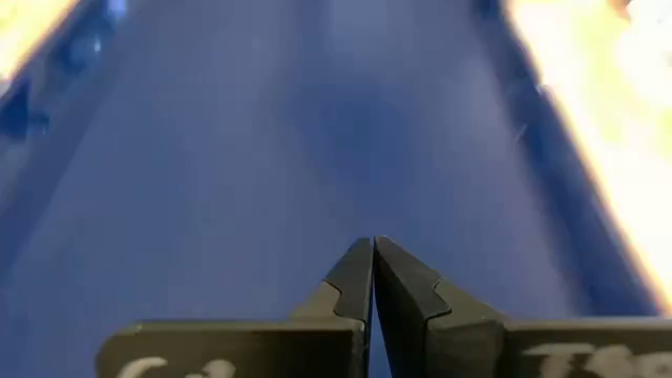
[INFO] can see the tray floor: Yes
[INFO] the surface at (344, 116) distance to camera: 22.7 cm
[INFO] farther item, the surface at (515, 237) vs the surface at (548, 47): The surface at (548, 47)
